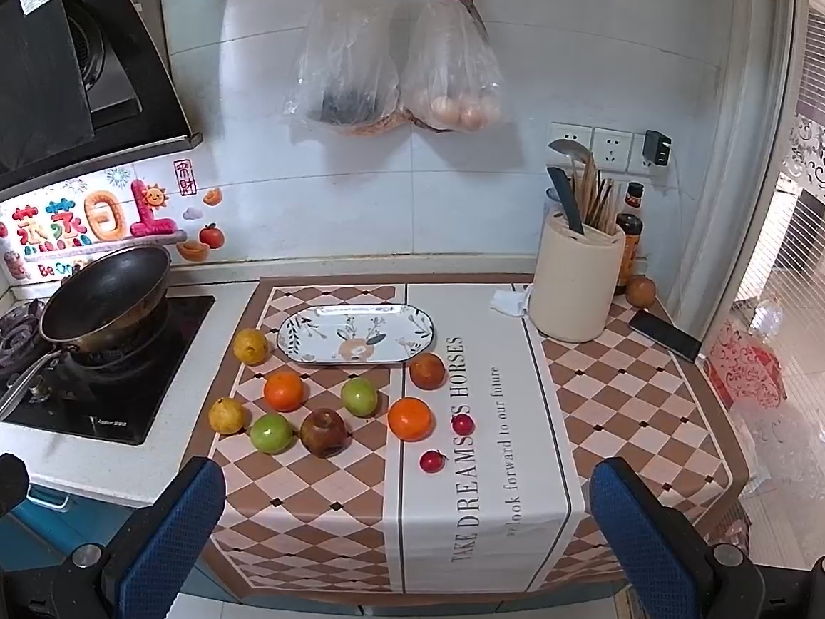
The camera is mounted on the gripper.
Comparing how far the phone @ <665, 334> and the green apple @ <272, 433> are from the camera, the nearer is the green apple.
Lengthwise, the empty oval patterned plate @ <355, 333> comes in at around 11.5 inches.
The distance from the camera to the empty oval patterned plate @ <355, 333> comes out to 32.1 inches.
